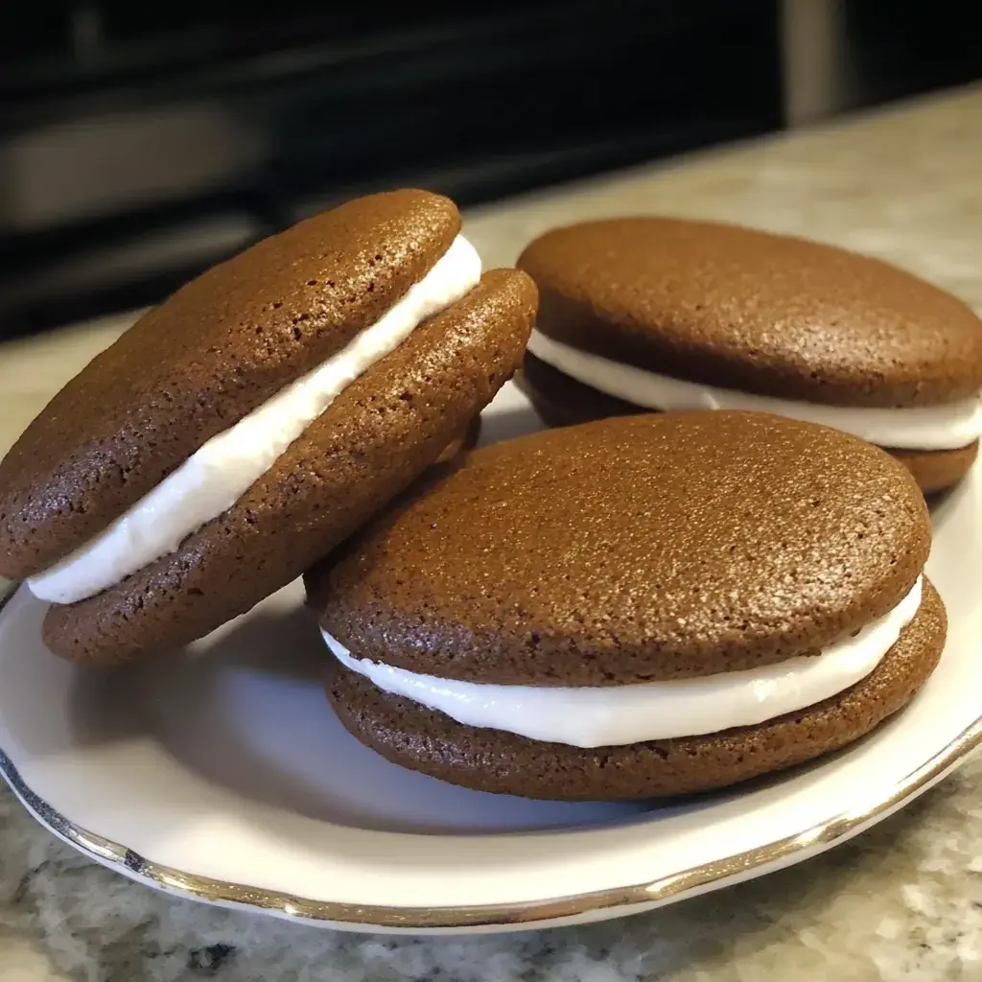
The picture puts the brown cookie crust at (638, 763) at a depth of 0.217 meters.
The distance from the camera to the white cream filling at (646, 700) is 0.215 meters.
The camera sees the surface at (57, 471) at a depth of 0.233 meters.
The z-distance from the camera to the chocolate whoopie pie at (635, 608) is 0.214 meters.
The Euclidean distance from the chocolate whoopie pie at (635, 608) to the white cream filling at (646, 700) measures 0.012 meters.
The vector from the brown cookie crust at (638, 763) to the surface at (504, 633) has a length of 0.023 meters.
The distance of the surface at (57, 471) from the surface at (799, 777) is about 0.106 meters.
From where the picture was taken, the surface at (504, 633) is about 0.216 meters away.
